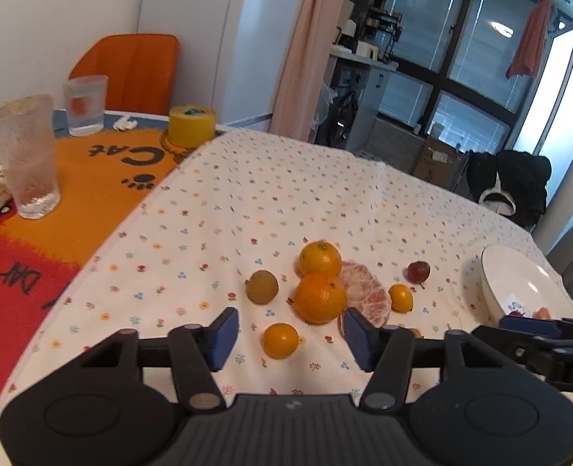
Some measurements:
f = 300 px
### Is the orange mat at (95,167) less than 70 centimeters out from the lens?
yes

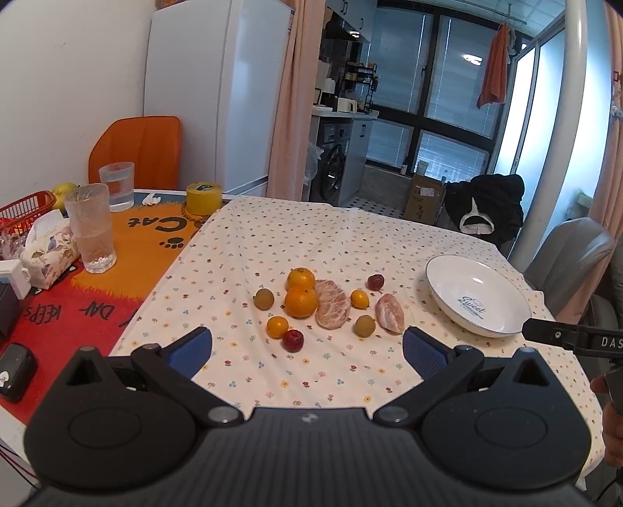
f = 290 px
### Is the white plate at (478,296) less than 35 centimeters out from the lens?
no

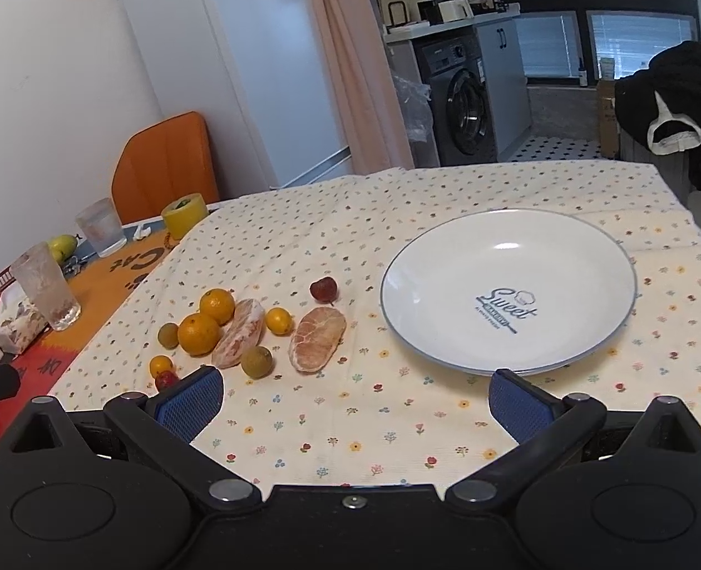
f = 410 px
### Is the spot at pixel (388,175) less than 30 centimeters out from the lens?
no

